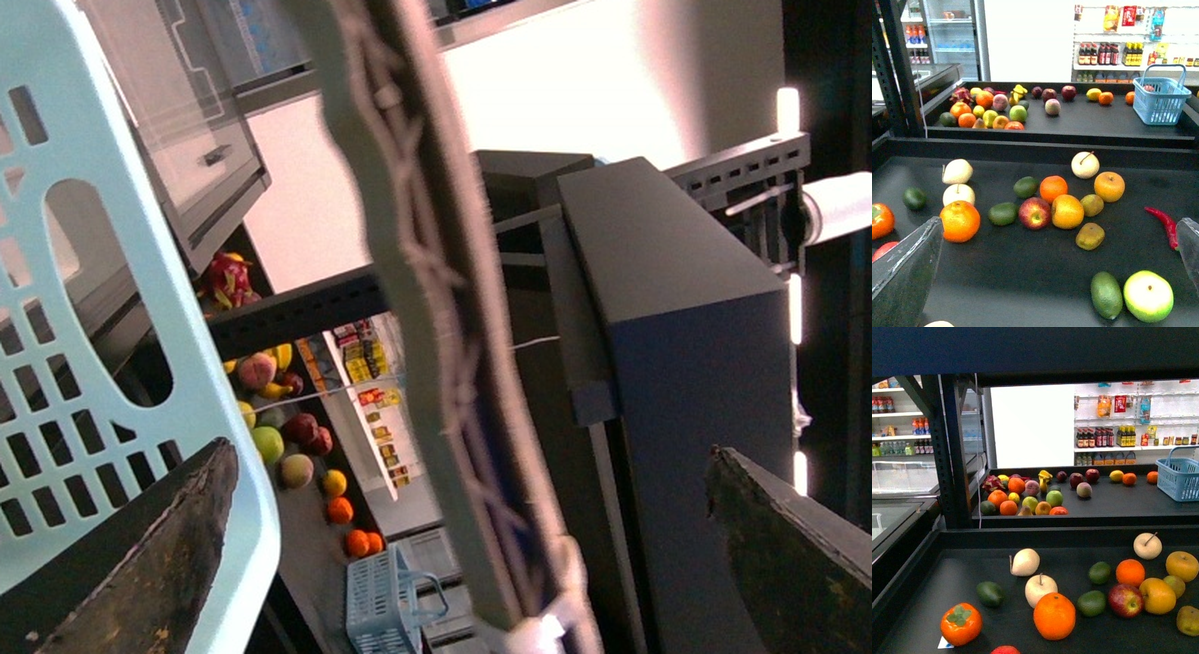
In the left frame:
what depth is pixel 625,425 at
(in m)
0.372
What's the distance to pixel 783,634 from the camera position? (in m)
0.082
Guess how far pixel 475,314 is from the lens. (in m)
0.090
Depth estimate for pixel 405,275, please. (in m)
0.086
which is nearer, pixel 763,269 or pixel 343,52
pixel 343,52
